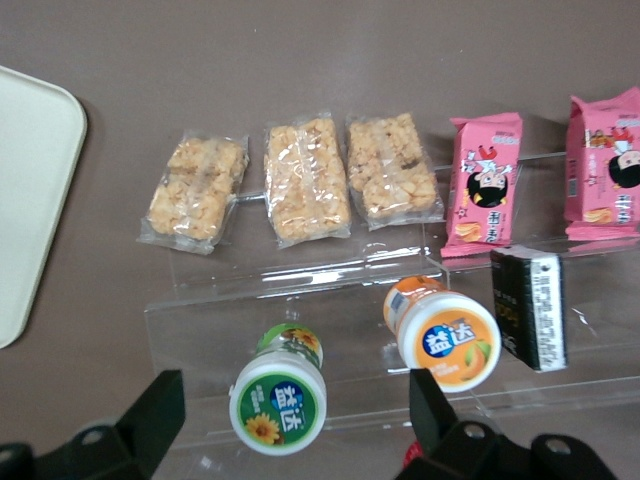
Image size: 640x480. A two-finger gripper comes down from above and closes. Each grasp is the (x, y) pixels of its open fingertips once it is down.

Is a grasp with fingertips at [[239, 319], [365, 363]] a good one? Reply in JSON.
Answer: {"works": false, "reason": "slips"}

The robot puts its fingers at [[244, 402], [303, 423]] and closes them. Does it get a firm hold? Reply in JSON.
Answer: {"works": false, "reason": "too_narrow"}

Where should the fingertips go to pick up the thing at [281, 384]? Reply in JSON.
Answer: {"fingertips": [[221, 372], [341, 400]]}

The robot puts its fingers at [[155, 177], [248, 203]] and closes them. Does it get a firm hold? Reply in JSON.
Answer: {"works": true}

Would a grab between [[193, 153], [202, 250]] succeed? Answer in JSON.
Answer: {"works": false, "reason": "slips"}

